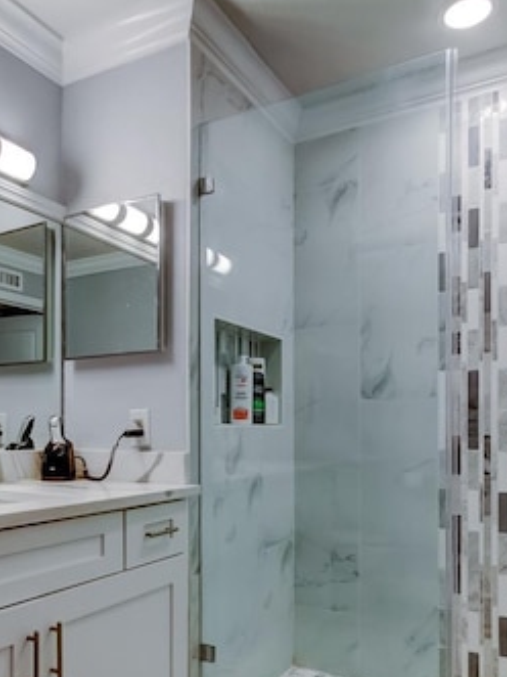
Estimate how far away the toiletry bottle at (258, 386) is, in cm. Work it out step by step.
Edge pixels: (259, 357), (260, 424)
Real size: about 24.9 cm
Size in pixels = sqrt((260 - 259)^2 + (424 - 357)^2) = 67 px
Focal length: about 600 px
Distance from the camera = focal length * real size / size in pixels = 600 * 24.9 / 67 = 223.0 cm
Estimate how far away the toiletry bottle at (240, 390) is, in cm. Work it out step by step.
Edge pixels: (241, 356), (241, 424)
Real size: about 24.3 cm
Size in pixels = 424 - 356 = 68 px
Distance from the camera = focal length * real size / size in pixels = 600 * 24.3 / 68 = 214.4 cm
